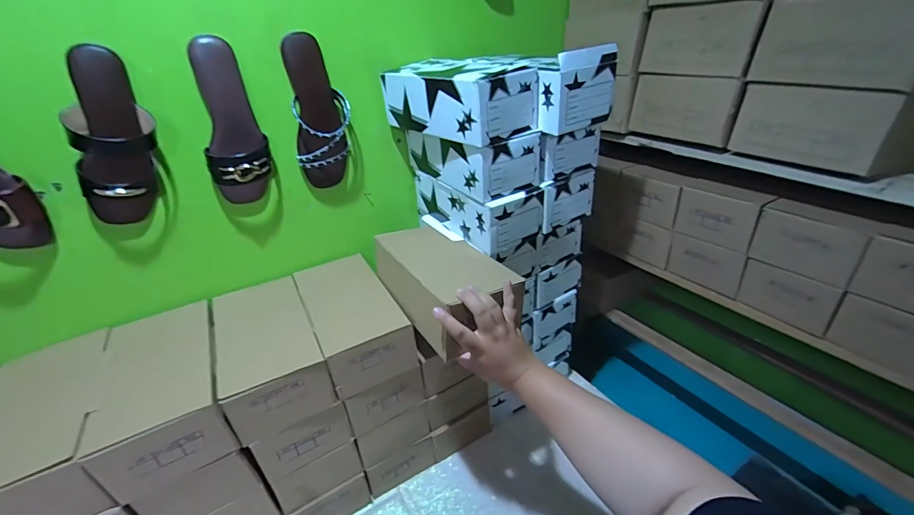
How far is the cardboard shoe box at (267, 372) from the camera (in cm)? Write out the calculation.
Edge pixels: (231, 292), (285, 429)
Actual size: about 24.9 cm
Size in pixels = sqrt((285 - 231)^2 + (429 - 292)^2) = 147 px
Focal length: about 390 px
Depth = focal length * actual size / size in pixels = 390 * 24.9 / 147 = 66.1 cm
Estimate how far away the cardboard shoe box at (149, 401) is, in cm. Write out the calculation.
Edge pixels: (129, 323), (165, 484)
Actual size: about 25.0 cm
Size in pixels = sqrt((165 - 129)^2 + (484 - 323)^2) = 165 px
Depth = focal length * actual size / size in pixels = 390 * 25.0 / 165 = 59.1 cm
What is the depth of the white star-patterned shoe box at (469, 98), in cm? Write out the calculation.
Edge pixels: (384, 100), (537, 100)
Actual size: about 26.0 cm
Size in pixels = 537 - 384 = 153 px
Depth = focal length * actual size / size in pixels = 390 * 26.0 / 153 = 66.3 cm
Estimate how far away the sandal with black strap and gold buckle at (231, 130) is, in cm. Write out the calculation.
Edge pixels: (207, 35), (248, 203)
Actual size: about 27.2 cm
Size in pixels = sqrt((248 - 207)^2 + (203 - 35)^2) = 173 px
Depth = focal length * actual size / size in pixels = 390 * 27.2 / 173 = 61.3 cm
